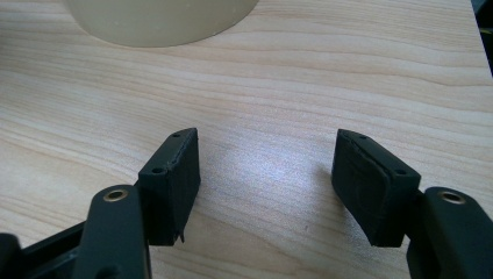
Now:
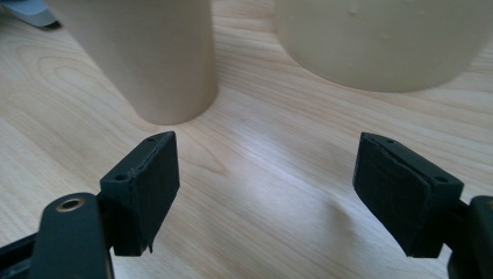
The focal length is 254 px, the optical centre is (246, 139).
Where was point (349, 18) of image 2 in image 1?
out of view
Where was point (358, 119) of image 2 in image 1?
[139, 76]
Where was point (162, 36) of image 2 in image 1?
out of view
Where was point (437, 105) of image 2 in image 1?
[217, 50]
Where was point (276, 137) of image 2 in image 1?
[47, 112]
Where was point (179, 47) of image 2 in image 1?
out of view
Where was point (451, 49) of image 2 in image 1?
out of view
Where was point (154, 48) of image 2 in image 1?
out of view
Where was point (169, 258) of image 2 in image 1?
out of view
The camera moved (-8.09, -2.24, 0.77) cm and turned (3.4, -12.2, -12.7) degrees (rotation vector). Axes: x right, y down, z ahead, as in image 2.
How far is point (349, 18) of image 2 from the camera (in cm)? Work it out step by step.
Same point in image 1: out of view, so can't triangulate
Estimated depth: about 12.1 cm
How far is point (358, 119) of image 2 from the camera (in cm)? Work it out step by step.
Same point in image 1: (139, 76)
Lens distortion: small
With the camera's turn undone = (139, 76) rotated by (-3.4, 12.2, 12.7) degrees = (212, 80)
Shift in x = 212 - 358 = -146 px
Pixels from centre = 212 - 246 = -34 px
Depth = (focal length * move right - pixels from centre * move ahead) / shift = (254 * (-8.09) - (-34) * 0.77) / (-146) = (-2054.86 - (-26.18)) / (-146) = -2028.68 / (-146) = 13.9 cm
